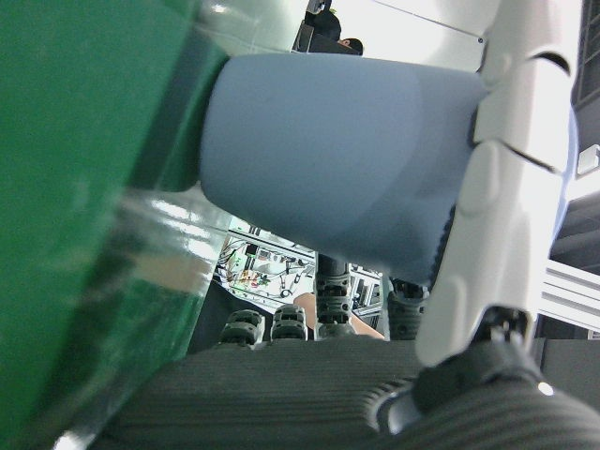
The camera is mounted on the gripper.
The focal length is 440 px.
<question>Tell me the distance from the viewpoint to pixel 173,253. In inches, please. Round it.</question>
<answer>6 in</answer>
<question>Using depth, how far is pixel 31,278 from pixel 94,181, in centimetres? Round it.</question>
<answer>2 cm</answer>
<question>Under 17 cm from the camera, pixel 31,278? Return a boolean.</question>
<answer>True</answer>
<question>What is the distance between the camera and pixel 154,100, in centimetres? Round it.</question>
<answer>10 cm</answer>
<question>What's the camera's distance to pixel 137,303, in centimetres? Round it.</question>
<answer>13 cm</answer>
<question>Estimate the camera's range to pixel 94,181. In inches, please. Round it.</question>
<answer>3 in</answer>
